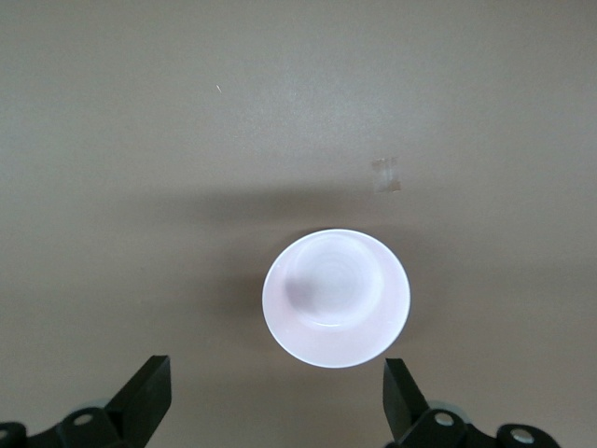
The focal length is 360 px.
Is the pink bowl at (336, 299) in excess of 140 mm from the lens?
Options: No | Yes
Yes
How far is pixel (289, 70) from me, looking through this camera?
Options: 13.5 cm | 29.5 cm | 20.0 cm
29.5 cm
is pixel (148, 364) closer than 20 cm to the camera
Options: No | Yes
Yes
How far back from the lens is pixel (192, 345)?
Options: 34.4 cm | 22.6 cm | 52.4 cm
34.4 cm
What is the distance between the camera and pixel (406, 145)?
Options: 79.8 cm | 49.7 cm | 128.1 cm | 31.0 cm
31.0 cm
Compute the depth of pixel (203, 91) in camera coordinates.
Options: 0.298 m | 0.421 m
0.298 m
